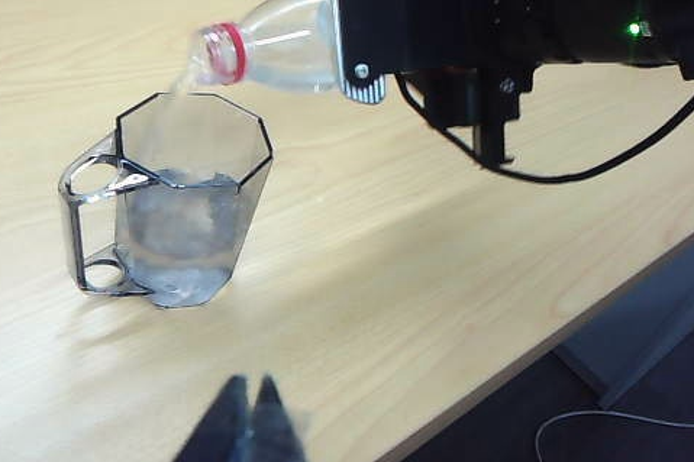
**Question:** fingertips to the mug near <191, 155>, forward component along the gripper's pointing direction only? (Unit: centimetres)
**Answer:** 26 cm

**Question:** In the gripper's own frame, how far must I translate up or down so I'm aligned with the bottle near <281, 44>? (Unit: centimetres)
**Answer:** down by 4 cm

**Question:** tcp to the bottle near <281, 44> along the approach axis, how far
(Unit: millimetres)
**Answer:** 257 mm

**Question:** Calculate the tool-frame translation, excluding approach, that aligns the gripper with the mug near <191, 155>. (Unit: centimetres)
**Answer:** left by 6 cm, then down by 11 cm

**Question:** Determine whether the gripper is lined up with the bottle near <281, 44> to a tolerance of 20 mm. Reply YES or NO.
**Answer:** NO

